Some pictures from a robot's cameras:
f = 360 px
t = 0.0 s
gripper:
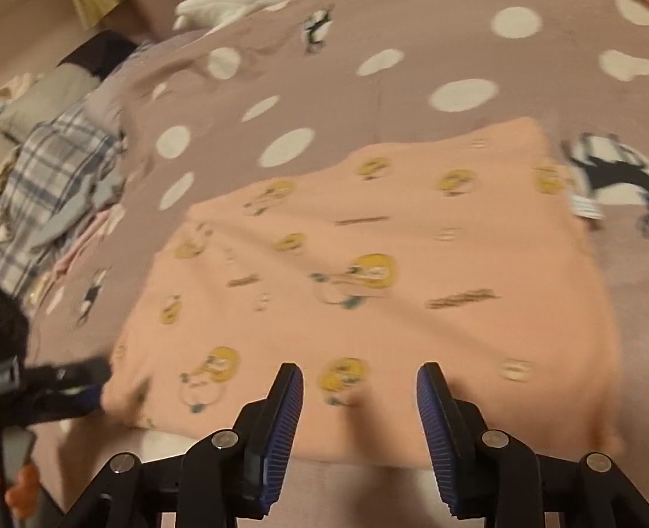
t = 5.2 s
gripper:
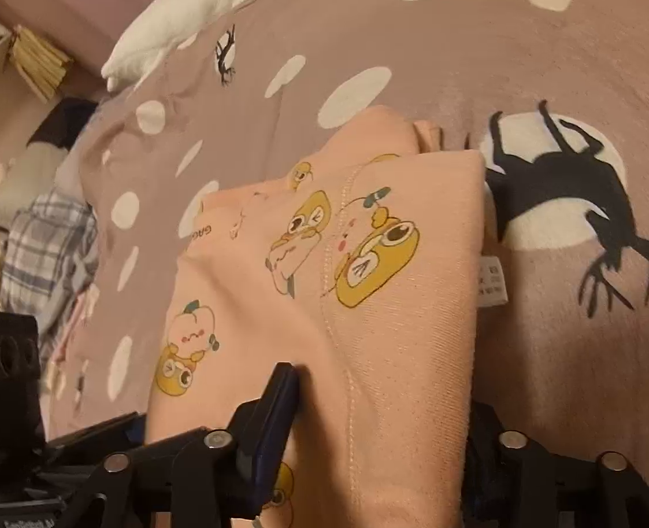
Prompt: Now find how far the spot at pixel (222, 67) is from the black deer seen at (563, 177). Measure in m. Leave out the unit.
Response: 0.528

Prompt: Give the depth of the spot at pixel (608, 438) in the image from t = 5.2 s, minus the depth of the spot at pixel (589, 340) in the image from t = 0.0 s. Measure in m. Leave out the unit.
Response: -0.060

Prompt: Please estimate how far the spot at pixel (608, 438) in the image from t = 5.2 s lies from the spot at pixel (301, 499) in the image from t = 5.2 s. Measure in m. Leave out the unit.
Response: 0.090

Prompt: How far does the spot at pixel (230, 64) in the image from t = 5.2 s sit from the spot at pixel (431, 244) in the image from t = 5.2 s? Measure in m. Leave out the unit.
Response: 0.511

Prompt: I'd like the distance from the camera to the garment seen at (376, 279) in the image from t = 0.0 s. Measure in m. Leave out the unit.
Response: 0.206

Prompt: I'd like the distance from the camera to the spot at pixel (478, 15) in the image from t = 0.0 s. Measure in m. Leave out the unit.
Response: 0.368

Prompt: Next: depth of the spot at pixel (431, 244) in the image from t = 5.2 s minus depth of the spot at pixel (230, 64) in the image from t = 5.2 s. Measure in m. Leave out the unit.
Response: -0.375

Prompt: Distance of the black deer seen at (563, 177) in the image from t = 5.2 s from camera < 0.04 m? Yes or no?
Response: No

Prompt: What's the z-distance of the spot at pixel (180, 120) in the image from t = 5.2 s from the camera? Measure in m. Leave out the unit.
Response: 0.552

